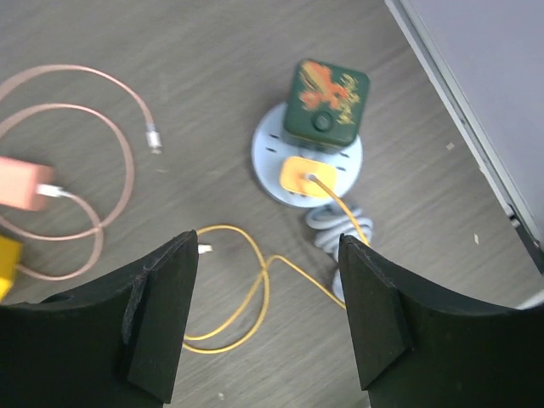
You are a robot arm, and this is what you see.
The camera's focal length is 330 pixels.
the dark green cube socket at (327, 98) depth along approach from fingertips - 13.0 centimeters
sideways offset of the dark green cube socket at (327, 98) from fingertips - Right by 4.1 centimeters
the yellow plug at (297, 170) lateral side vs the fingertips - Right
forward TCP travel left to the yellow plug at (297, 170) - 10.2 centimeters
